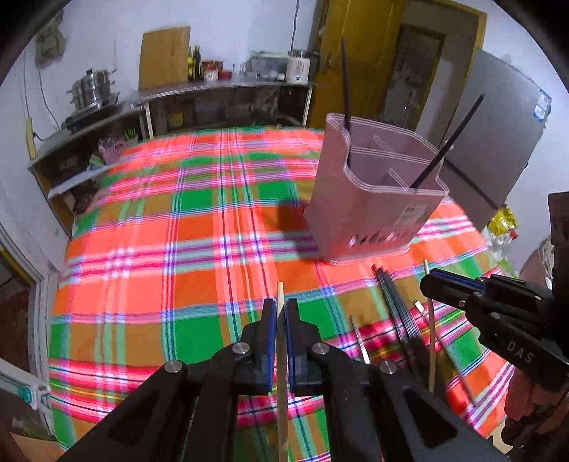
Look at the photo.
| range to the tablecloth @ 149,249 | 9 in |
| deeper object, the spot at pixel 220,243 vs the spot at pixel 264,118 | the spot at pixel 264,118 |
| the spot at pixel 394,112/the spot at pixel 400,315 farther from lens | the spot at pixel 394,112 |
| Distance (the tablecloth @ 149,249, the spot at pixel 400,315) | 12 in |
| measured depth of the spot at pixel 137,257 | 8 in |
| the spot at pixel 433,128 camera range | 81 in |
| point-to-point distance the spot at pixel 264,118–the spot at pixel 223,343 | 64 in |
